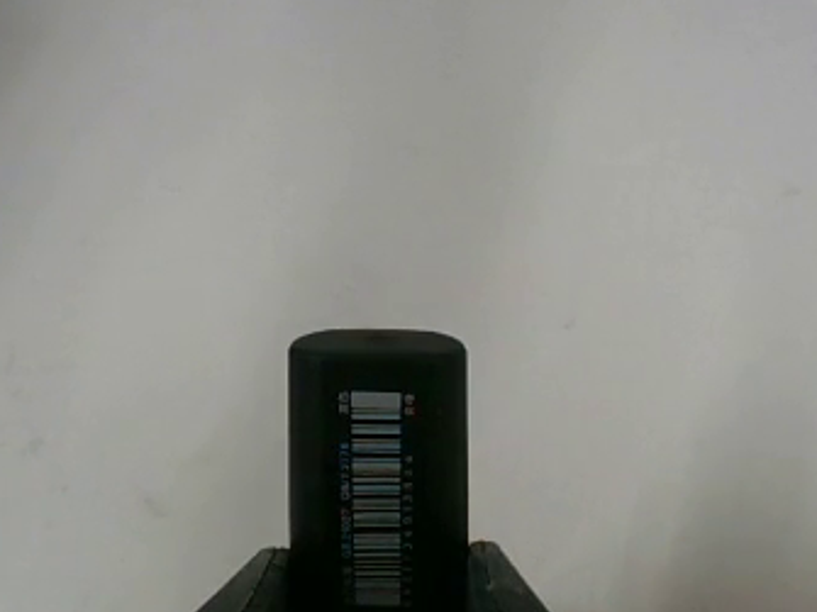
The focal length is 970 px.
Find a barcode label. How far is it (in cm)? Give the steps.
Location: (376, 523)
Opposite edges: (378, 393), (378, 605)
Size in the image = 605 - 393 = 212 px
True size: about 3.0 cm
Distance = focal length * true size / size in the image = 970 * 3.0 / 212 = 13.7 cm
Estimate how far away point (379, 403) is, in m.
0.129
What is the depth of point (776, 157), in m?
0.360
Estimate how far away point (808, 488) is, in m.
0.322
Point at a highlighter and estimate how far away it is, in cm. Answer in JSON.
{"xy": [376, 396], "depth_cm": 12.8}
